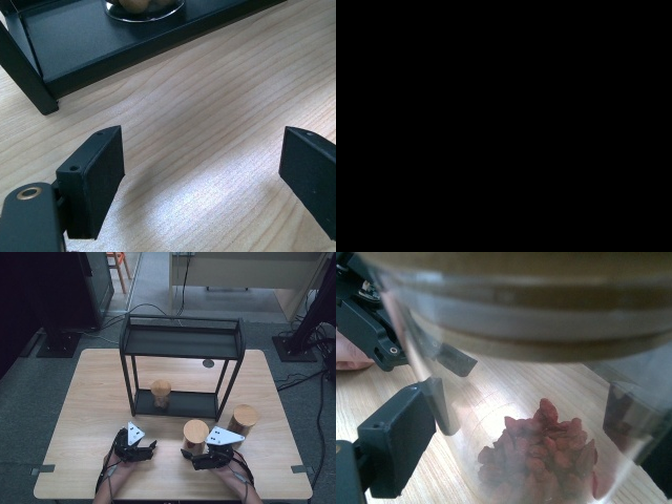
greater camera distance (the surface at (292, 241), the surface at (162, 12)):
the surface at (162, 12)
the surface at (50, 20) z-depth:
17.5 cm
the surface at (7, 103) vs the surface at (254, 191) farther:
the surface at (7, 103)
